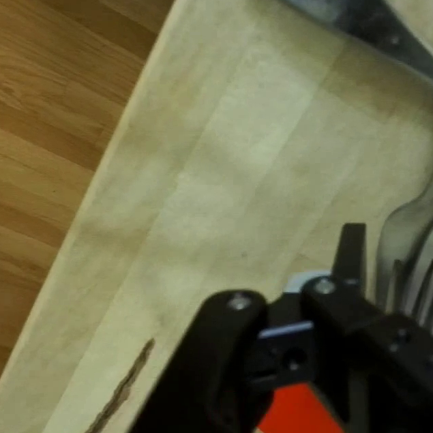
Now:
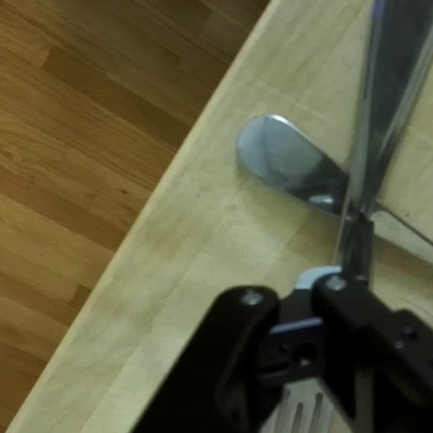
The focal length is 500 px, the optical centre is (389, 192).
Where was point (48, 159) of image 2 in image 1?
[50, 94]
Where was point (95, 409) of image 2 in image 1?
[124, 279]
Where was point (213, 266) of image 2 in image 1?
[239, 112]
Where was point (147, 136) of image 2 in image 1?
hidden
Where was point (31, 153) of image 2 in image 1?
[32, 87]
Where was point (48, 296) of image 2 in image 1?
[66, 233]
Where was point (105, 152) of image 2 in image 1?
[106, 84]
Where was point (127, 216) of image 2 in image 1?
hidden
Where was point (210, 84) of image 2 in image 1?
hidden
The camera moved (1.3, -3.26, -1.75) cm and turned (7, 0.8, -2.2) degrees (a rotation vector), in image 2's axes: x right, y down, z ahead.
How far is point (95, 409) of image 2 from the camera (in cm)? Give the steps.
In image 1: (124, 279)
Lens distortion: small
With the camera's turn undone = (124, 279) rotated by (-7, -0.8, 2.2) degrees = (103, 334)
Parallax in y = 334 - 409 = -75 px
Pixels from centre = 334 - 192 = 142 px
Depth = (focal length * move down - pixels from centre * move ahead) / parallax = (500 * (-3.26) - 142 * (-1.75)) / (-75) = (-1630 - (-248.5)) / (-75) = -1381.5 / (-75) = 18.4 cm
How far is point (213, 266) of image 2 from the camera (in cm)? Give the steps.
In image 1: (239, 112)
Lens distortion: small
With the camera's turn undone = (239, 112) rotated by (-7, -0.8, 2.2) degrees = (235, 168)
Parallax in y = 168 - 266 = -98 px
Pixels from centre = 168 - 192 = -24 px
Depth = (focal length * move down - pixels from centre * move ahead) / parallax = (500 * (-3.26) - (-24) * (-1.75)) / (-98) = (-1630 - 42) / (-98) = -1672 / (-98) = 17.1 cm
